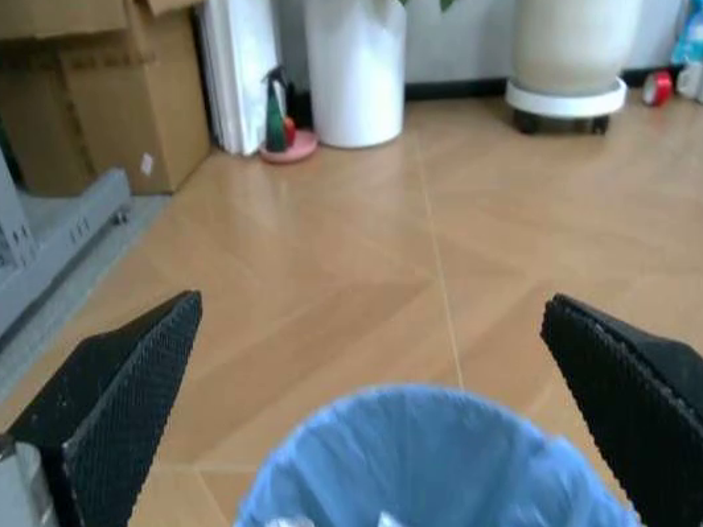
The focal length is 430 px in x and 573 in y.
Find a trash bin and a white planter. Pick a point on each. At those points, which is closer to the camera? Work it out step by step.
Trash bin: at (513, 510), depth: about 30.6 cm
White planter: at (354, 19), depth: about 137.6 cm
Comparison: 30.6 < 137.6
Closer: trash bin
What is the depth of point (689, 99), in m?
1.686
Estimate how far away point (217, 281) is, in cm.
99.4
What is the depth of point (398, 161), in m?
1.446
